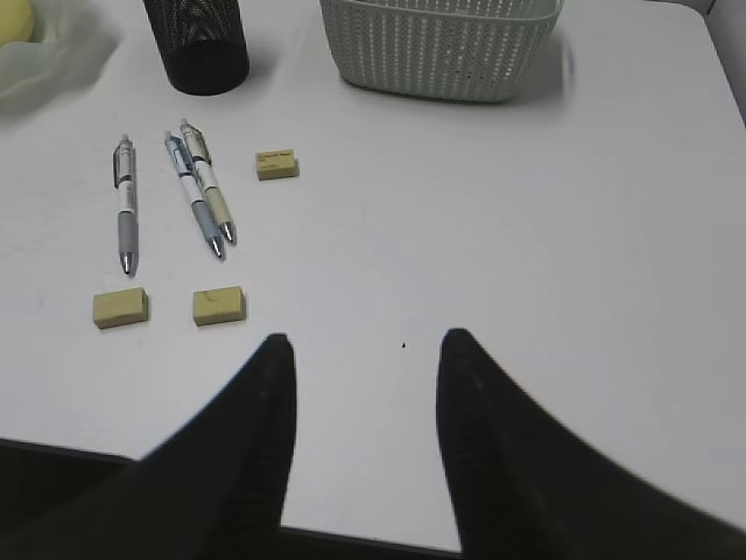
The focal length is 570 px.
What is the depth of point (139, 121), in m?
0.49
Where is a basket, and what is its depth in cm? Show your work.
Position in the image: (444, 49)
Endpoints: (331, 50), (539, 50)
Apparent size = 539 - 331 = 208 px
Real size ≈ 17.4 cm
Depth = focal length * real size / apparent size = 570 * 17.4 / 208 = 47.7 cm
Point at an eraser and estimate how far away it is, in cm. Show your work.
Position in the image: (118, 308)
Endpoints: (117, 292), (124, 325)
Apparent size = sqrt((124 - 117)^2 + (325 - 292)^2) = 34 px
Real size ≈ 2.2 cm
Depth = focal length * real size / apparent size = 570 * 2.2 / 34 = 36.9 cm
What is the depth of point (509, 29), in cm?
44.4
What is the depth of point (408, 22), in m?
0.45
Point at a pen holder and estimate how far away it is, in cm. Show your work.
Position in the image: (201, 40)
Endpoints: (159, 51), (244, 36)
Apparent size = sqrt((244 - 159)^2 + (51 - 36)^2) = 86 px
Real size ≈ 7.3 cm
Depth = focal length * real size / apparent size = 570 * 7.3 / 86 = 48.4 cm
